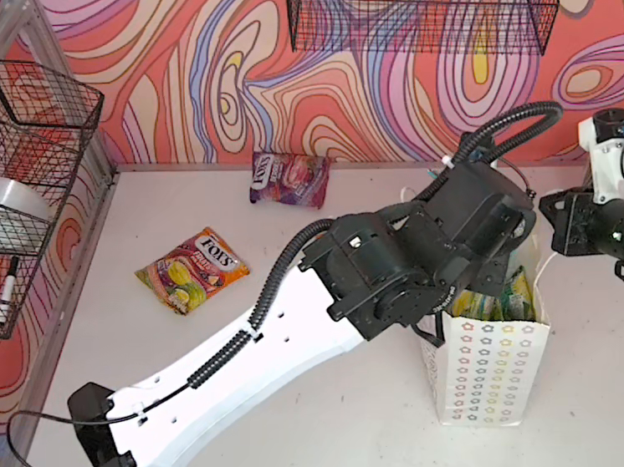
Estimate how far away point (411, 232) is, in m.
0.481
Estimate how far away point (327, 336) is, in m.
0.431
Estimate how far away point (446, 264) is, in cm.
46.1
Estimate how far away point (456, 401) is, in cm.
84.1
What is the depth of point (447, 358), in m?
0.764
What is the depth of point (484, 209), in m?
0.450
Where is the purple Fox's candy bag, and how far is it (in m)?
(307, 184), 1.175 m
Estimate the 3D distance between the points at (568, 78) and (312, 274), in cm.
86.7
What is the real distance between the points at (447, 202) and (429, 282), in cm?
6.2
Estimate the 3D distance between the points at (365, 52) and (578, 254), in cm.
62.6
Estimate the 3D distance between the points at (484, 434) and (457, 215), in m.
0.542
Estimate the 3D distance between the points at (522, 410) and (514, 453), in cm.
6.6
